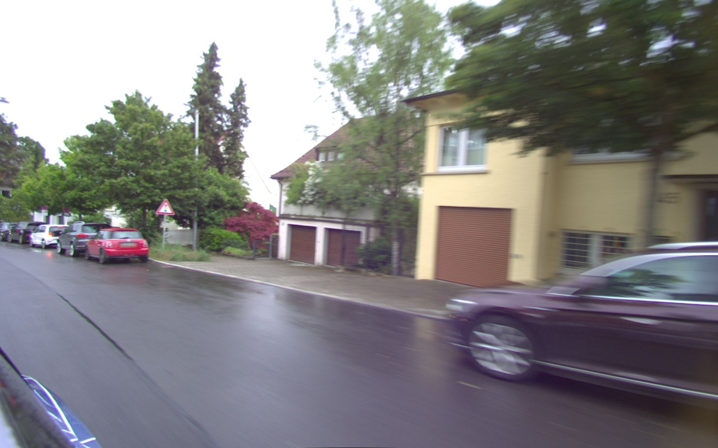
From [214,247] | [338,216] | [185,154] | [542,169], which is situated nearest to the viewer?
[542,169]

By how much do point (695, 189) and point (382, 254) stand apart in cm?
946

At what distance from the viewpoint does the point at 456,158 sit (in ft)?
38.5

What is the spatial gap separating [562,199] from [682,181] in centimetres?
246

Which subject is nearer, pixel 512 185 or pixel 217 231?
pixel 512 185

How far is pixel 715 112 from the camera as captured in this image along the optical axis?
4.97 m

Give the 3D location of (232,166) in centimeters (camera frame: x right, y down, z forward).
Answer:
(-851, -384, 2613)

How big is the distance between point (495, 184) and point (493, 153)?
87 centimetres

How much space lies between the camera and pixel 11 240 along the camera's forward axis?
28.5 metres

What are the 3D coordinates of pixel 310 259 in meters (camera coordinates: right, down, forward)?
(-2.21, 1.85, 19.19)

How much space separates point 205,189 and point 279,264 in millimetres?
8769

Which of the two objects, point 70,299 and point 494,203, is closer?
point 70,299

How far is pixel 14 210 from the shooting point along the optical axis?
45.1 metres

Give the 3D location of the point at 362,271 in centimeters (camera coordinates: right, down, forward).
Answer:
(32, 175, 1383)

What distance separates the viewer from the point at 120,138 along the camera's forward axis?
18277 mm

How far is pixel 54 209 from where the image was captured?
105ft

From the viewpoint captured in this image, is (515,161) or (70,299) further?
(515,161)

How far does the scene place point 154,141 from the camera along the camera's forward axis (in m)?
18.4

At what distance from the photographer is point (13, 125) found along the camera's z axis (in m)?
48.8

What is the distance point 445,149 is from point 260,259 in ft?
39.0

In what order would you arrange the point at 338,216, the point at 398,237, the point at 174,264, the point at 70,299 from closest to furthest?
the point at 70,299, the point at 398,237, the point at 174,264, the point at 338,216

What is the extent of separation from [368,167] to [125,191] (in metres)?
12.7

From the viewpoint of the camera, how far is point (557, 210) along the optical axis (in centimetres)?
1025
